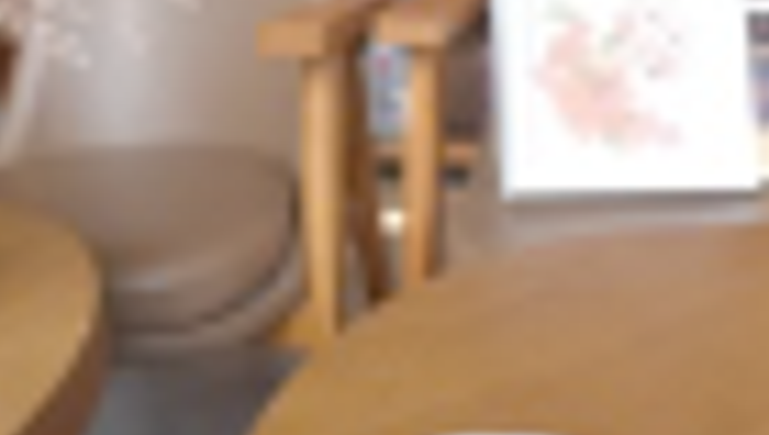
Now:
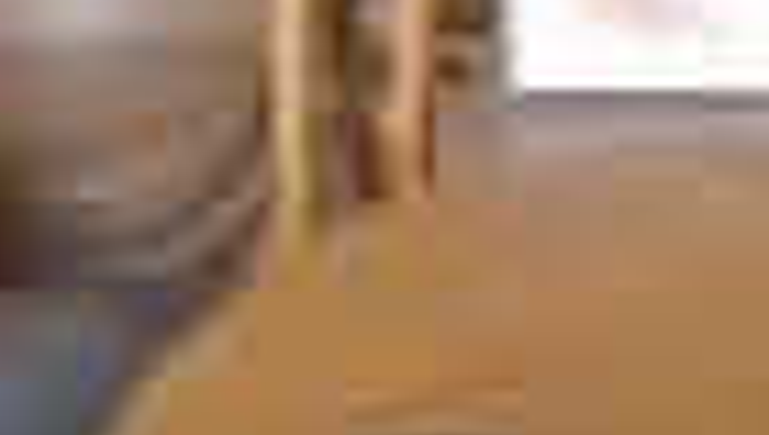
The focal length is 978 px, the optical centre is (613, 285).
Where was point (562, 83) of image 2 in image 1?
[547, 187]
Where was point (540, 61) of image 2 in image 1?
[528, 169]
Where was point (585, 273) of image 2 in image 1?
[569, 330]
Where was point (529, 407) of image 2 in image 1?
[534, 414]
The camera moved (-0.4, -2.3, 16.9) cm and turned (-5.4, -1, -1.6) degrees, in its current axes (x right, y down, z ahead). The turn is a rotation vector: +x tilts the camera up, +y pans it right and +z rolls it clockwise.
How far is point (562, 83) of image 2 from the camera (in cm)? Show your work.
Match in image 1: (547, 187)
Lens distortion: small
Corrected for the turn = (547, 187) rotated by (5.4, 1, 1.6) degrees = (567, 91)
Shift in y = 91 - 83 = 8 px, too small to triangulate
Estimated depth ≈ 81.5 cm
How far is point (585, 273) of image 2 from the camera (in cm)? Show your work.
Match in image 1: (569, 330)
Lens distortion: small
Corrected for the turn = (569, 330) rotated by (5.4, 1, 1.6) degrees = (586, 237)
Shift in y = 237 - 273 = -36 px
Pixels from centre = 237 - 285 = -48 px
Depth = (focal length × move down - pixels from centre × move ahead) / shift = (978 × (-2.3) - (-48) × 16.9) / (-36) = (-2249.4 - (-811.2)) / (-36) = -1438.2 / (-36) = 40.0 cm
